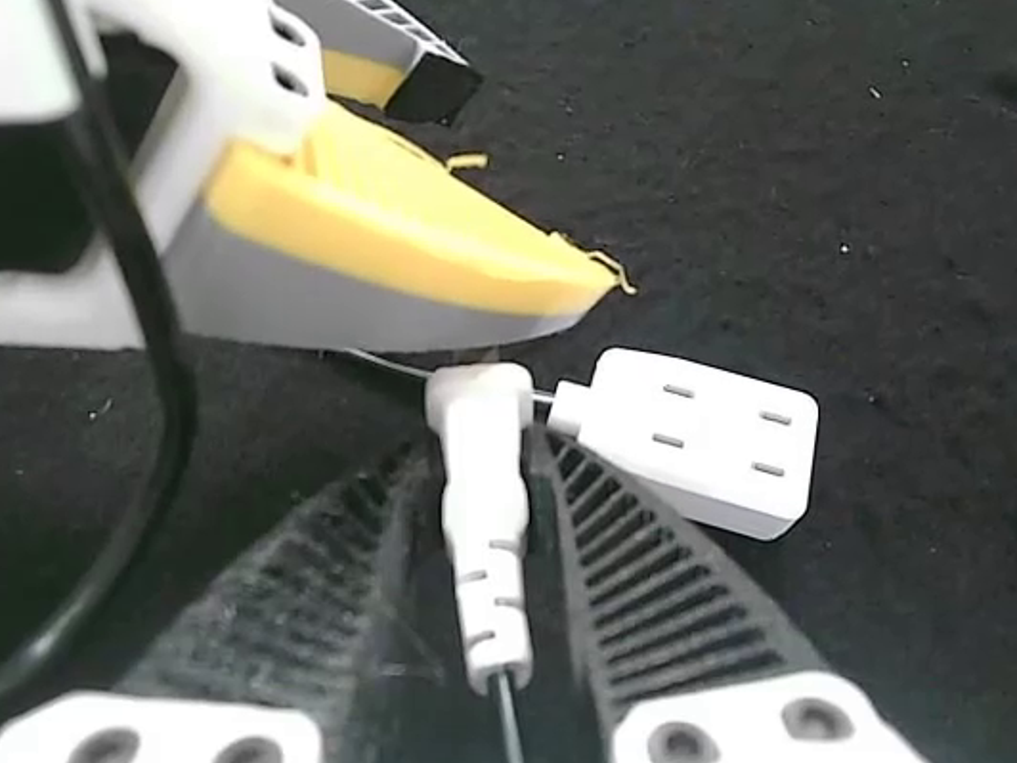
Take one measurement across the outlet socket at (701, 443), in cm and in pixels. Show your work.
Actual span ≈ 5.6 cm
Edge pixels: (554, 403), (814, 474)
Span in pixels = √((814 − 554)² + (474 − 403)²) = 270 px
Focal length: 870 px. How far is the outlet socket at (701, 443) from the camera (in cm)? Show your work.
Depth = focal length × actual span ÷ span in pixels = 870 × 5.6 ÷ 270 = 18.0 cm
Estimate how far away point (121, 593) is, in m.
0.172
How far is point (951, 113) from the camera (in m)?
0.262
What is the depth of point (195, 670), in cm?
8.0
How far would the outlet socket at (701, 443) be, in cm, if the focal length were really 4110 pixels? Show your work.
Depth = focal length × actual span ÷ span in pixels = 4110 × 5.6 ÷ 270 = 85.2 cm
